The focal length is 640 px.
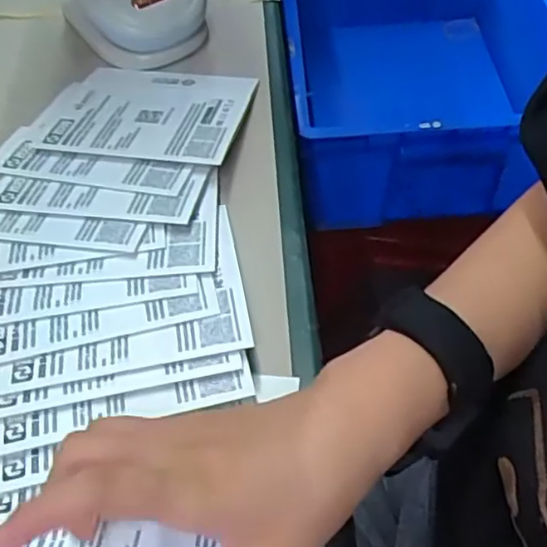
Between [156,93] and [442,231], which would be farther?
[442,231]

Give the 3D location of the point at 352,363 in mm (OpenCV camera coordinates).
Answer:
(33, 38, 271)

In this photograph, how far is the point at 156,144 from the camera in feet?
1.271

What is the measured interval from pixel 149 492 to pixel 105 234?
0.168m

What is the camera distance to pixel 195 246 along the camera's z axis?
343 mm

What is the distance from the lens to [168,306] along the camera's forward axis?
31.8 cm

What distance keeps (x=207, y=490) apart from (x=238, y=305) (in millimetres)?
113

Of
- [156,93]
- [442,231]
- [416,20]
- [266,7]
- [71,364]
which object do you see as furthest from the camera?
[416,20]

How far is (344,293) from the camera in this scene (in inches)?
34.29

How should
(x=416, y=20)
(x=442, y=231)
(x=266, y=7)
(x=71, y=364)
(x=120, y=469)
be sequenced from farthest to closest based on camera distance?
(x=416, y=20), (x=442, y=231), (x=266, y=7), (x=71, y=364), (x=120, y=469)

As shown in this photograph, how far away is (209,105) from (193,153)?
56mm

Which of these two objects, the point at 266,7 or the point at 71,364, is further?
the point at 266,7

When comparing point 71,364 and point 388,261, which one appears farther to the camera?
point 388,261

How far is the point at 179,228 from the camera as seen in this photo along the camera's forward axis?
34.9 cm

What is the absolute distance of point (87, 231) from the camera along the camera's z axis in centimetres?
34.8

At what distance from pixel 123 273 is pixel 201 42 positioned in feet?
0.729

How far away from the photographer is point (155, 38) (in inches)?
17.72

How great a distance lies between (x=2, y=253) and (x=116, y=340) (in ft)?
0.292

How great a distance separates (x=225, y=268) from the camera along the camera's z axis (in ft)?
1.101

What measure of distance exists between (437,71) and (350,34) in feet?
0.632

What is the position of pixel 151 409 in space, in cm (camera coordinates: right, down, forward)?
(-5.6, 6.2, 29.1)

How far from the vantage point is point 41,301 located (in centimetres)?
32.4

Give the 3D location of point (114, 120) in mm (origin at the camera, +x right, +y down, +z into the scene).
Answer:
(-102, -98, 411)
